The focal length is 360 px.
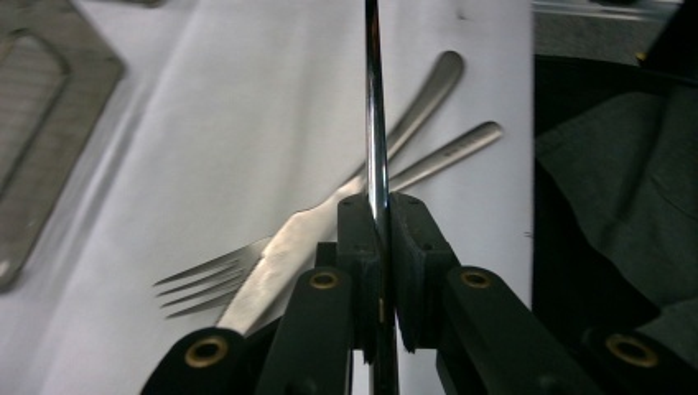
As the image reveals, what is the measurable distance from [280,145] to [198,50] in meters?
0.093

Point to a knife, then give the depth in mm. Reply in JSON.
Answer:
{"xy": [280, 254], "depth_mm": 176}

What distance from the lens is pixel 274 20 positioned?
0.237 m

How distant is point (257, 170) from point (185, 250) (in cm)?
5.6

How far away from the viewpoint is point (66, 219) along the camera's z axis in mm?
192

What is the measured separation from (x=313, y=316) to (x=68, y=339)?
175 mm

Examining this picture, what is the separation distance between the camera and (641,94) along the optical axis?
0.909 ft

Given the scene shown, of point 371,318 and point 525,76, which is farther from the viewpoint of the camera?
point 525,76

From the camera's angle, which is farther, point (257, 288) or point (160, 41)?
point (160, 41)

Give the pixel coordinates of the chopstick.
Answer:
(374, 124)

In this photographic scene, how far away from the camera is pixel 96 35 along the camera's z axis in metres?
0.199

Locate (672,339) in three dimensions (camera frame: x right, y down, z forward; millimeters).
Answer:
(175, 77, 192)

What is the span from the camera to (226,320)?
6.51 inches

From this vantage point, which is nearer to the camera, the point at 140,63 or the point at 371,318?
the point at 371,318

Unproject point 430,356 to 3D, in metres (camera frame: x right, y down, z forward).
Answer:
(0.037, 0.072, 0.162)

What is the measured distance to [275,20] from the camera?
237 mm

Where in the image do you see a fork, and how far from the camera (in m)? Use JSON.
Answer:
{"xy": [204, 275], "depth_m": 0.178}

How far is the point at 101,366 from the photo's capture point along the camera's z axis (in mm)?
165

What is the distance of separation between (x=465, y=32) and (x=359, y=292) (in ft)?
0.687

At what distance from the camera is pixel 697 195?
233 mm
